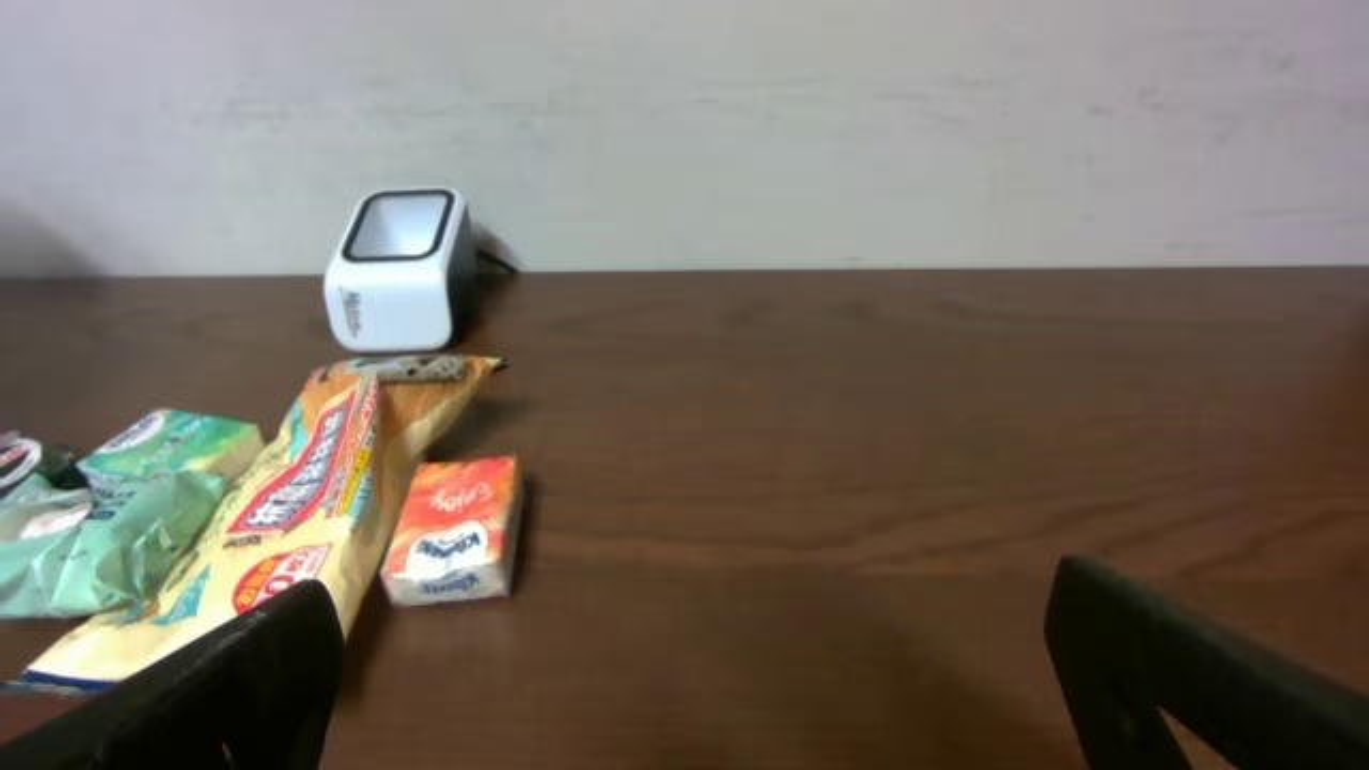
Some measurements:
Input: Estimate the true distance between the white barcode scanner at (401, 268) and the orange box at (450, 563). I need it in cm.
Output: 26.4
Input: The orange box: how wide? I need it in cm.
Output: 5.3
Input: Check which of the white barcode scanner and the yellow snack bag is farther from the camera.
Output: white barcode scanner
